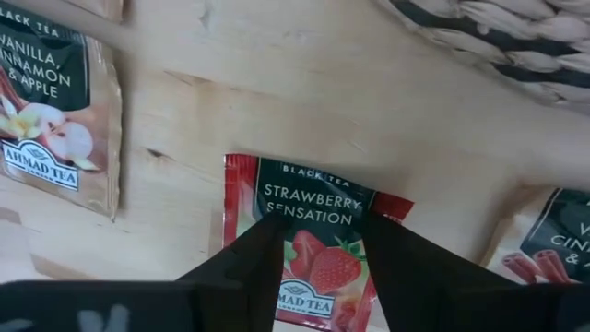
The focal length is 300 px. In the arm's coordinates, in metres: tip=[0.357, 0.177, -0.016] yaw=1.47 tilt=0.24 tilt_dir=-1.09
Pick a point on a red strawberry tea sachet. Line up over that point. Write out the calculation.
Red strawberry tea sachet: at (309, 243)
Spot straight below the gripper: (324, 219)
Offset right in the image ~ -0.005 m
Offset up in the image ~ -0.003 m
Image right, in the arm's axes = (cos(yaw), sin(yaw)) = (cos(1.47), sin(1.47)) = (0.101, 0.995)
Image up, in the arm's axes = (-sin(yaw), cos(yaw)) = (-0.995, 0.101)
Move = offset right * image right + offset up * image up = -0.005 * (0.101, 0.995) + (-0.003) * (-0.995, 0.101) = (0.002, -0.005) m
Goal = tip + move = (0.357, 0.177) + (0.002, -0.005) = (0.359, 0.172) m
Distance to move = sqrt(0.002**2 + (-0.005)**2) = 0.005 m
Lined up before moving (within 0.02 m)? 0.005 < 0.02, so yes
